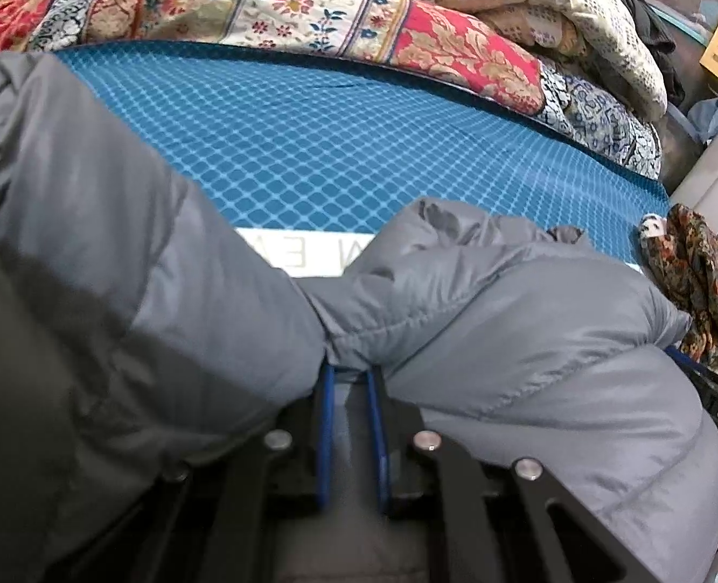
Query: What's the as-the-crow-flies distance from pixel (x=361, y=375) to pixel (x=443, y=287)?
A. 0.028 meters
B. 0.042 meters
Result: B
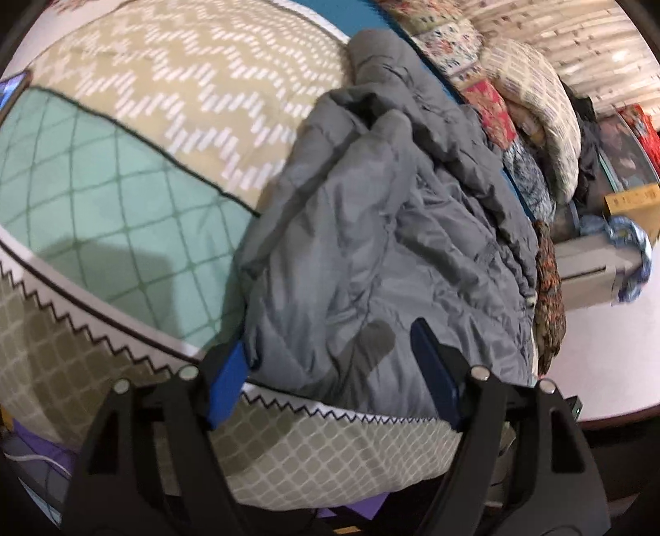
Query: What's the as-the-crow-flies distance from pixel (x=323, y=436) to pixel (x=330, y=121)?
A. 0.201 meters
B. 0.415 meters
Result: A
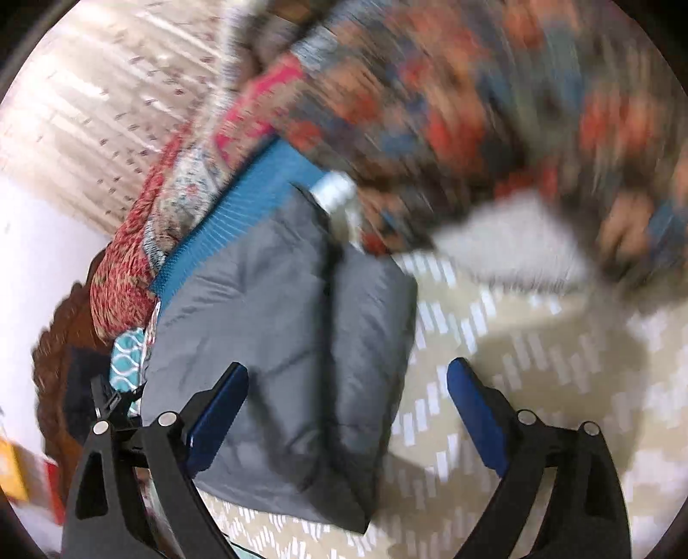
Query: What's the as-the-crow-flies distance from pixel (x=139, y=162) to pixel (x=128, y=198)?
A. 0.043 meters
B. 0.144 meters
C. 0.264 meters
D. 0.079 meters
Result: C
